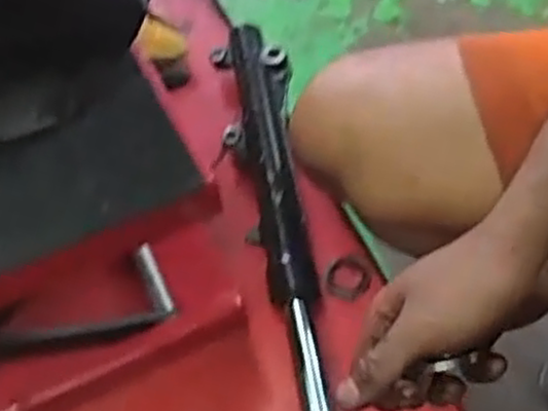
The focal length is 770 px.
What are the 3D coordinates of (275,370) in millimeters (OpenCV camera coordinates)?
(1, 134, 618)

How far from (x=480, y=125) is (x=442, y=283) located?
175mm

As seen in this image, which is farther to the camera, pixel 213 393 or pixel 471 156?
pixel 213 393

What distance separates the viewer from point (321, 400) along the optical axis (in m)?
0.569

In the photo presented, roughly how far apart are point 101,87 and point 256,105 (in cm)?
24.4

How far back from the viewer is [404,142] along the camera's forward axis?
54.4cm

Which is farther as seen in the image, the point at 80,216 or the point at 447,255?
the point at 80,216

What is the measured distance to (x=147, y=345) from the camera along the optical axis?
610 millimetres

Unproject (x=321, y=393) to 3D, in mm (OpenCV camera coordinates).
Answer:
(36, 142, 573)

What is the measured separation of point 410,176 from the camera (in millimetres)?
539

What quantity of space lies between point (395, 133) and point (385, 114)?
0.053 ft

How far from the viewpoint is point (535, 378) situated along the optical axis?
73.0cm

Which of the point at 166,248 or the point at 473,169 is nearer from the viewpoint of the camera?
the point at 473,169

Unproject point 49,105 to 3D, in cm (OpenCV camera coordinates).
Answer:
(-14.1, -6.3, 48.6)

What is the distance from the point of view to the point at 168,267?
2.063 ft

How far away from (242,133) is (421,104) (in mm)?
212

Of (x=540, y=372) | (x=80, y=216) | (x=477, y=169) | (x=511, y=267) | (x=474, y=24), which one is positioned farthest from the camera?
(x=474, y=24)

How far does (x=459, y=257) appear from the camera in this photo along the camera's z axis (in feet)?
1.258

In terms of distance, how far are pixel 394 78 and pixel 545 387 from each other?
1.175 ft

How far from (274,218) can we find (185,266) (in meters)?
0.085

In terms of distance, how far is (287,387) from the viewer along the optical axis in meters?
0.612

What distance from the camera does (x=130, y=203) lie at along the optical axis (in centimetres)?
45.9

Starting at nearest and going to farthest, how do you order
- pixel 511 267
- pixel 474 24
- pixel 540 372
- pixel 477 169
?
pixel 511 267
pixel 477 169
pixel 540 372
pixel 474 24
